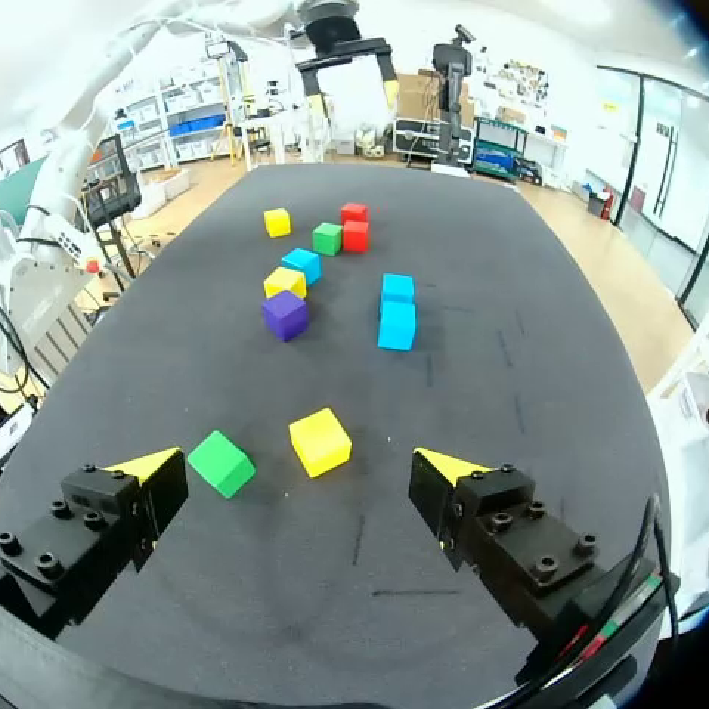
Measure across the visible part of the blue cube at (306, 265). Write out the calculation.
True size ≈ 4.1 cm
Edges: (291, 252), (320, 276)
Apparent size = sqrt((320 - 291)^2 + (276 - 252)^2) = 38 px
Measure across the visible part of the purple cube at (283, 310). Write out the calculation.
True size ≈ 4.1 cm
Edges: (275, 295), (297, 333)
Apparent size = sqrt((297 - 275)^2 + (333 - 295)^2) = 44 px
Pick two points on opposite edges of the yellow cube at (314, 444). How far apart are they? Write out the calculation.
True size ≈ 3.1 cm
Edges: (298, 453), (342, 430)
Apparent size = sqrt((342 - 298)^2 + (453 - 430)^2) = 50 px
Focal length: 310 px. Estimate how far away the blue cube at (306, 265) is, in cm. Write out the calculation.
Depth = focal length * true size / apparent size = 310 * 4.1 / 38 = 33.4 cm
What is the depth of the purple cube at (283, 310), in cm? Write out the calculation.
Depth = focal length * true size / apparent size = 310 * 4.1 / 44 = 28.9 cm
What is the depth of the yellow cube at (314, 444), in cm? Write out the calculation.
Depth = focal length * true size / apparent size = 310 * 3.1 / 50 = 19.2 cm
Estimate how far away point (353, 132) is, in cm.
344.1
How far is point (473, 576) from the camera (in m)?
0.14
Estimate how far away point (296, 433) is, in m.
0.19
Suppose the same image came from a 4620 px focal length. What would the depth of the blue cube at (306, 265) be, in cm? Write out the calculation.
Depth = focal length * true size / apparent size = 4620 * 4.1 / 38 = 498.5 cm
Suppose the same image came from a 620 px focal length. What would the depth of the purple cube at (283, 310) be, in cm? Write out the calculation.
Depth = focal length * true size / apparent size = 620 * 4.1 / 44 = 57.8 cm
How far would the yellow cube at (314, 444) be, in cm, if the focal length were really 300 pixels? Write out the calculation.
Depth = focal length * true size / apparent size = 300 * 3.1 / 50 = 18.6 cm
